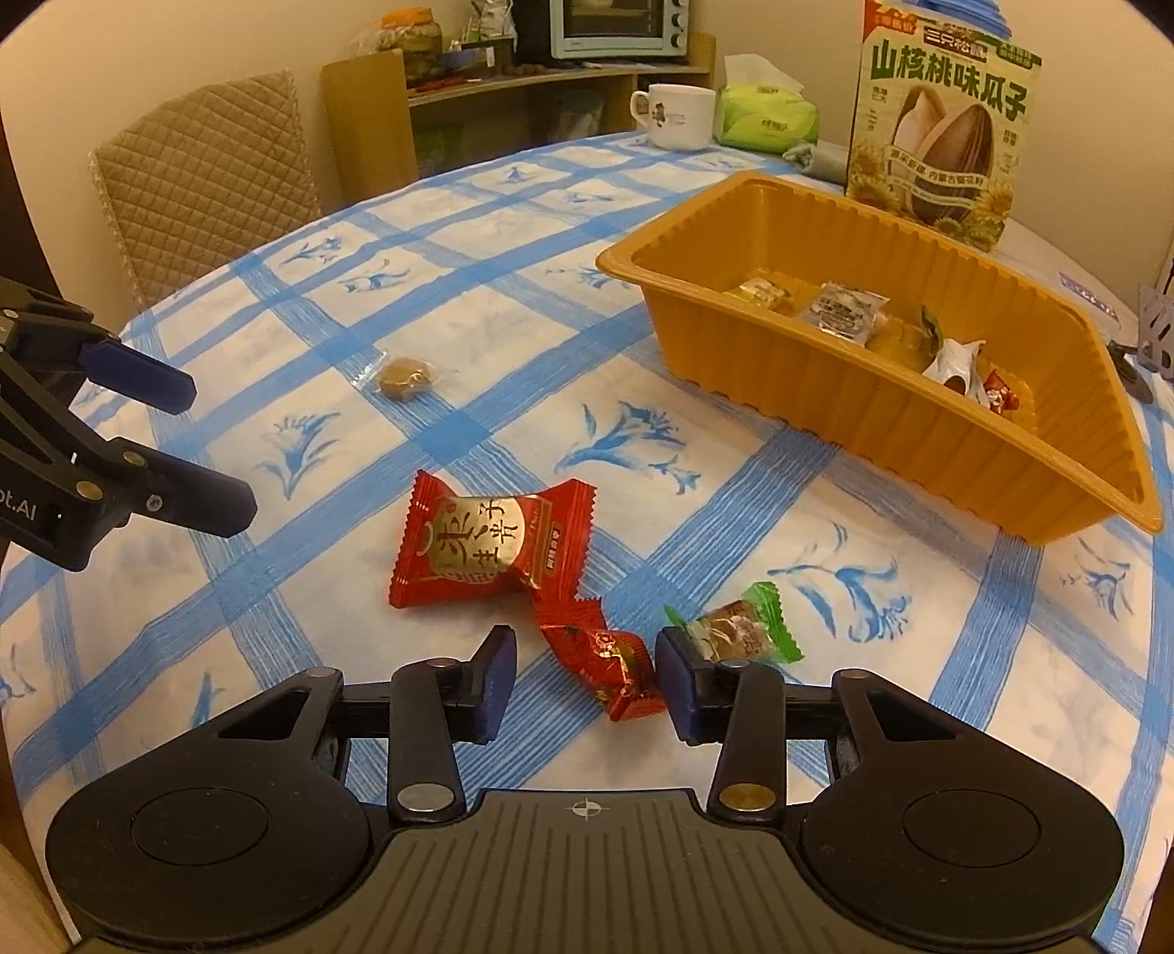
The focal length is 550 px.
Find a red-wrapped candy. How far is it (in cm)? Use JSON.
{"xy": [613, 664], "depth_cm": 15.2}
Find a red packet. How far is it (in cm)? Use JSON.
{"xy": [467, 548], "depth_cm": 17.5}
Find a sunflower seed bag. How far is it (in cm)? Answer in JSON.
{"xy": [943, 100], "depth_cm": 34.0}
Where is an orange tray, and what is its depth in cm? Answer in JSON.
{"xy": [776, 230], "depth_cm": 33.0}
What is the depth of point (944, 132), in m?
0.366
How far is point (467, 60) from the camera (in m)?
0.859
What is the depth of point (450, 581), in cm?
17.9
